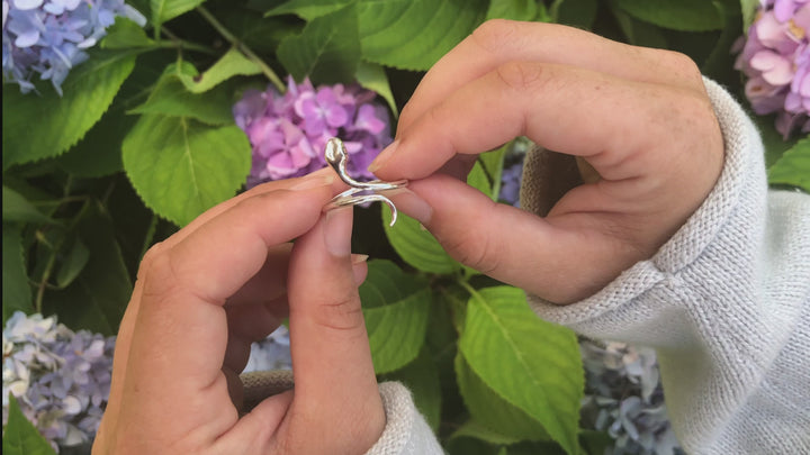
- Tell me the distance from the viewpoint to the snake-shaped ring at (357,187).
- I'd estimate 9.9 in.
